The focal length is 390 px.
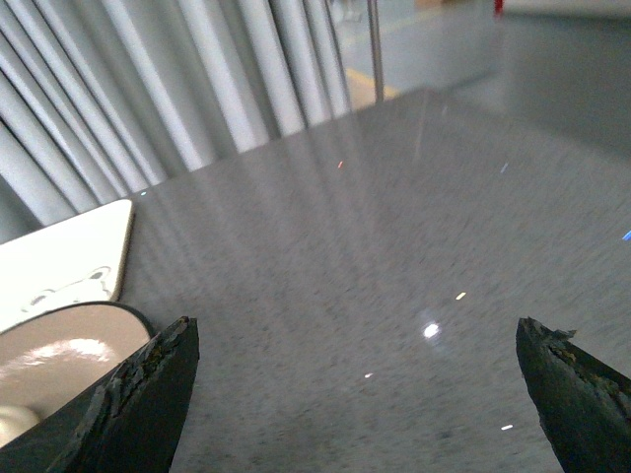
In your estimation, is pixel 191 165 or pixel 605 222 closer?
pixel 605 222

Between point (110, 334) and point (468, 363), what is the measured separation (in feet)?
0.871

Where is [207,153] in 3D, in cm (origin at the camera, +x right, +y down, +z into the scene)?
(-17.7, -14.4, 64.1)

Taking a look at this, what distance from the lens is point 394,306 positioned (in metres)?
0.307

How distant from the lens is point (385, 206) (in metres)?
0.423

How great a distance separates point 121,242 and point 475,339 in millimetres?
445

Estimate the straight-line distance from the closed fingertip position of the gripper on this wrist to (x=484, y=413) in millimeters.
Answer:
169

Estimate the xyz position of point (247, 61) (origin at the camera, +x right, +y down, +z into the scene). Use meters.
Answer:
(-0.103, -0.272, 0.590)

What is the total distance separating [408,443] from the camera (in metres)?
0.221

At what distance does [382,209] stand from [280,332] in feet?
0.587

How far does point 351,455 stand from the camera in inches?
8.83

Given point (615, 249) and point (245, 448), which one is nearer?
point (245, 448)

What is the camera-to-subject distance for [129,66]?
1.816ft

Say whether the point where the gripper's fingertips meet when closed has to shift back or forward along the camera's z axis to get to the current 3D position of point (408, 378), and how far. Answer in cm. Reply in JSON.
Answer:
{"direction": "forward", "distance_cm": 15.3}

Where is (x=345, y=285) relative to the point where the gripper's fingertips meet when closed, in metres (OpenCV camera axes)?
(0.018, 0.016, 0.242)

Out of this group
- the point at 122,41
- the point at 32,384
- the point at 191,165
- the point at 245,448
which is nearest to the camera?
the point at 245,448

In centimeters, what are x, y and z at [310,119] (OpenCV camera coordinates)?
(-1.0, -20.4, 65.9)

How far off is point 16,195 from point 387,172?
577 mm

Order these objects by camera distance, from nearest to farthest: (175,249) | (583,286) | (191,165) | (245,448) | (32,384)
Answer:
(245,448) < (583,286) < (32,384) < (175,249) < (191,165)

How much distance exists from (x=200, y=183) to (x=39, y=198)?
0.243 metres

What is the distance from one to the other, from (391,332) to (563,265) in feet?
0.461

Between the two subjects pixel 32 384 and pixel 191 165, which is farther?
pixel 191 165

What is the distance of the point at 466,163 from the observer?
45.0cm

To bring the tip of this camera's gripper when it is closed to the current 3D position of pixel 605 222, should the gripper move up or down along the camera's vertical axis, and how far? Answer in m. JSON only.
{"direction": "up", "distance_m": 0.038}

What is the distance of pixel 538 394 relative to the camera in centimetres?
9.0

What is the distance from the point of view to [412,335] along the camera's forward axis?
0.918 feet

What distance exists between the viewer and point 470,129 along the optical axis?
51.3cm
